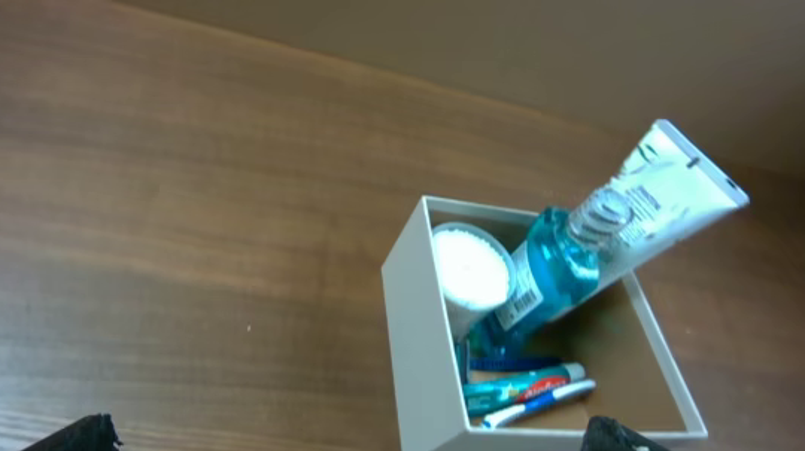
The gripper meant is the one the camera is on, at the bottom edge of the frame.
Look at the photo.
Does the end effector have to travel left to line up with the box @ column 607, row 335? (Y/N) Answer: N
Please tell me the depth of the box @ column 607, row 335 as seen from the camera. Answer: 41.7 centimetres
